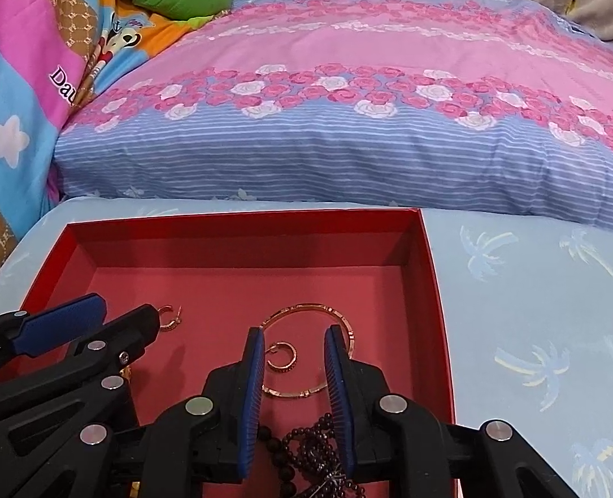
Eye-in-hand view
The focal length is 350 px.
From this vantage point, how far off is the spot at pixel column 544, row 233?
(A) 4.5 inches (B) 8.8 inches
B
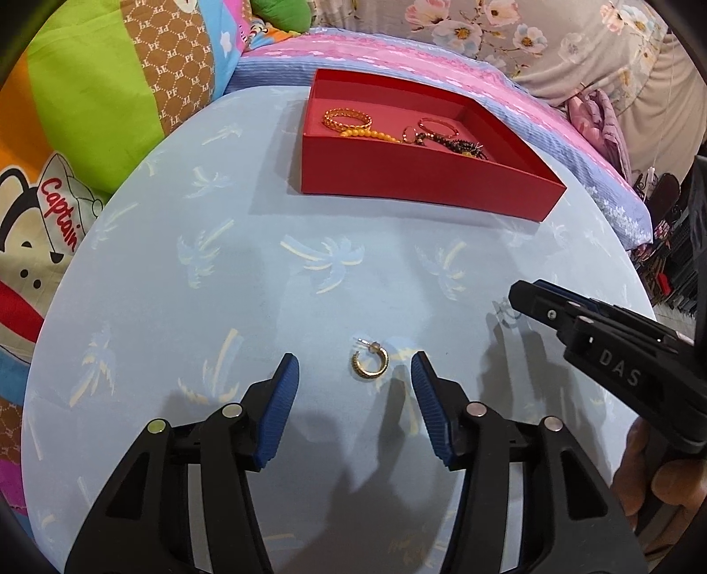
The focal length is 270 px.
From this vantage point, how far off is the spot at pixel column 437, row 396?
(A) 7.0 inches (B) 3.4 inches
B
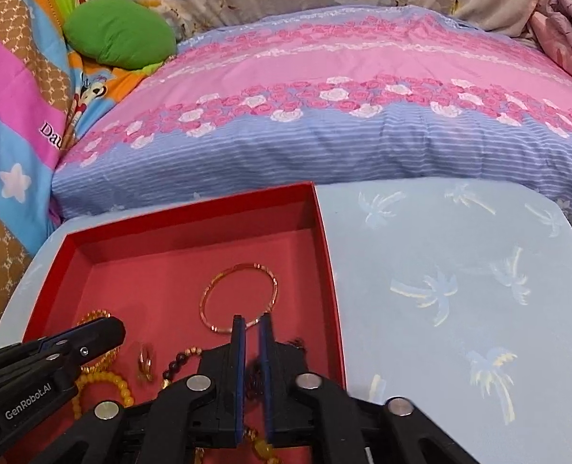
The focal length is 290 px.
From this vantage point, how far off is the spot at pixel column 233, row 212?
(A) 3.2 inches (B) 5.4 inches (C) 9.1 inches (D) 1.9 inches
C
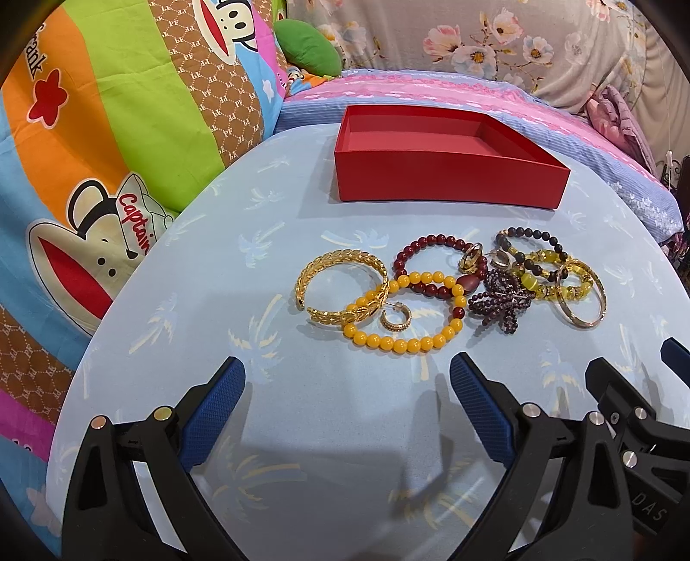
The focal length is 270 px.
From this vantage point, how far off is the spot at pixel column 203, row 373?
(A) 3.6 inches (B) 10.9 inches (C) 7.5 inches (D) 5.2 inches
D
